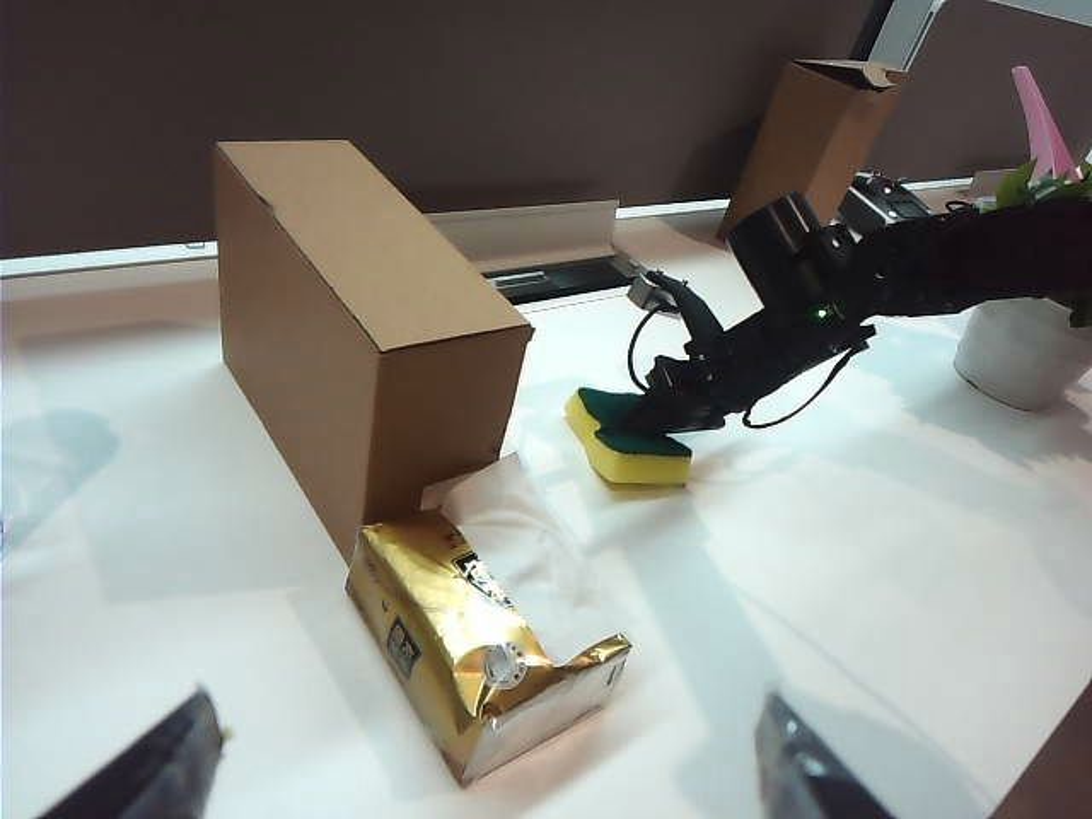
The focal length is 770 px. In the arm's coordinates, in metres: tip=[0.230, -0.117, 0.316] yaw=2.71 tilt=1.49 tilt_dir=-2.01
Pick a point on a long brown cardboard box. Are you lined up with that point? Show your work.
Long brown cardboard box: pixel (348, 335)
Spot straight below the gripper: below the image
Error right in the image: about -0.082 m
Error up in the image: about 0.289 m
Image right, in the arm's axes = (cos(yaw), sin(yaw)) = (cos(2.71), sin(2.71)) = (-0.908, 0.418)
Image up, in the arm's axes = (-sin(yaw), cos(yaw)) = (-0.418, -0.908)
Move = error right * image right + error up * image up = -0.082 * (-0.908, 0.418) + 0.289 * (-0.418, -0.908) = (-0.046, -0.297) m
New position = tip + move = (0.230, -0.117) + (-0.046, -0.297) = (0.184, -0.414) m
Length of the move = sqrt((-0.046)^2 + (-0.297)^2) = 0.301 m
Lined up (within 0.02 m)? 0.301 >= 0.02, so no
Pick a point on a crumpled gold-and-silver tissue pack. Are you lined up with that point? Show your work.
Crumpled gold-and-silver tissue pack: pixel (476, 656)
Spot straight below the gripper: below the image
Error right in the image: about 0.008 m
Error up in the image: about 0.193 m
Image right, in the arm's axes = (cos(yaw), sin(yaw)) = (cos(2.71), sin(2.71)) = (-0.908, 0.418)
Image up, in the arm's axes = (-sin(yaw), cos(yaw)) = (-0.418, -0.908)
Move = error right * image right + error up * image up = 0.008 * (-0.908, 0.418) + 0.193 * (-0.418, -0.908) = (-0.088, -0.172) m
New position = tip + move = (0.230, -0.117) + (-0.088, -0.172) = (0.142, -0.289) m
Length of the move = sqrt((-0.088)^2 + (-0.172)^2) = 0.193 m
Lined up (within 0.02 m)? 0.193 >= 0.02, so no
